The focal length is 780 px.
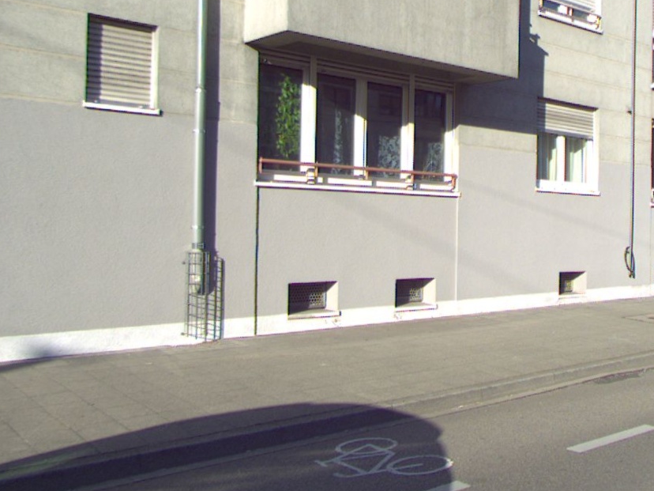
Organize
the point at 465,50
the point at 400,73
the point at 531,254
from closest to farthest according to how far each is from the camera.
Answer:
the point at 465,50 < the point at 400,73 < the point at 531,254

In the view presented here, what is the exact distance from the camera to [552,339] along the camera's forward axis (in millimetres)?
8656

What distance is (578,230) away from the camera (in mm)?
12139

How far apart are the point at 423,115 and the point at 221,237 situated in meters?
3.61

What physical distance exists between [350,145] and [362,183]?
68cm

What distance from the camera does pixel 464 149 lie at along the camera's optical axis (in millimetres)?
10586

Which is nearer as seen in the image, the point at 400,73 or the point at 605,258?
the point at 400,73

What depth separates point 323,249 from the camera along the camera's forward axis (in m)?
9.34

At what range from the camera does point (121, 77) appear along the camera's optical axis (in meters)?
7.97

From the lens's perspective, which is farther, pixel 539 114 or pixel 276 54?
pixel 539 114

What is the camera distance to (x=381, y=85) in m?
10.3

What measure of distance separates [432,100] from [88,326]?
545cm

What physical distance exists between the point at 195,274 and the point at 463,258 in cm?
398

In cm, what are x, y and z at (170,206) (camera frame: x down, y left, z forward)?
(-39, 158, 823)

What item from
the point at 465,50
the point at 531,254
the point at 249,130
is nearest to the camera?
the point at 249,130

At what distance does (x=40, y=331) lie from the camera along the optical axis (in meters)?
7.55

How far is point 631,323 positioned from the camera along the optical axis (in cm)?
972

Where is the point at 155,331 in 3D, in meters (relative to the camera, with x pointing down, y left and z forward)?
(0.83, 1.71, 8.16)

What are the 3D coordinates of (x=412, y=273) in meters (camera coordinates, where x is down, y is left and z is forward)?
(0.35, -1.12, 10.17)

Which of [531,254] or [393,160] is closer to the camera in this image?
[393,160]

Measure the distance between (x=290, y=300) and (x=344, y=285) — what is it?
68 centimetres

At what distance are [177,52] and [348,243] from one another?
2.95 meters

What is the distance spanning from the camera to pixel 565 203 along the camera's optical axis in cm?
1189
